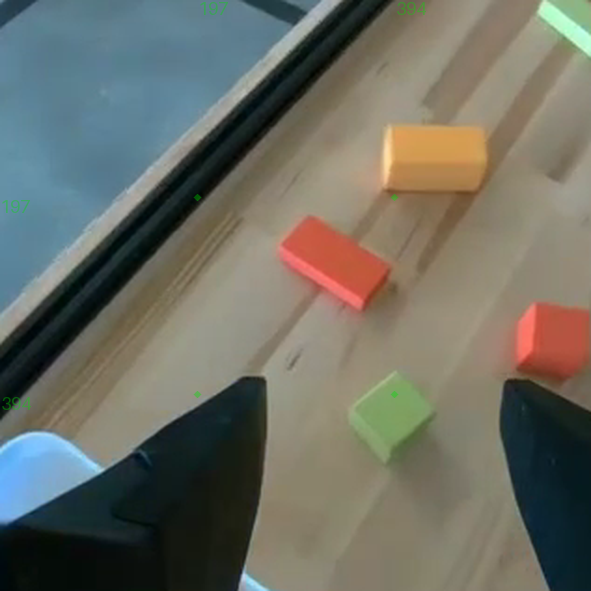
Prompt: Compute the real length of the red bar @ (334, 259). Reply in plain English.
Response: Based on the photo, the length of the red bar @ (334, 259) is estimated at 6.6 centimeters.

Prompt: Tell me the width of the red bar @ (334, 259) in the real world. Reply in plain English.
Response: Width-wise, the red bar @ (334, 259) comes in at 3.4 centimeters.

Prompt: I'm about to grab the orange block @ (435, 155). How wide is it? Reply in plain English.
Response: In reality, the orange block @ (435, 155) is 4.1 centimeters wide.

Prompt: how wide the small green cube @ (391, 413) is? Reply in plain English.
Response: The small green cube @ (391, 413) is approximately 3.7 centimeters in width.

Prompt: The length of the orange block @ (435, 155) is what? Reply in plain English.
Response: The actual length of the orange block @ (435, 155) is close to 6.5 centimeters.

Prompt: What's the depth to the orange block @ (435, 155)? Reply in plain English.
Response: The camera sees the orange block @ (435, 155) at a depth of 36.7 centimeters.

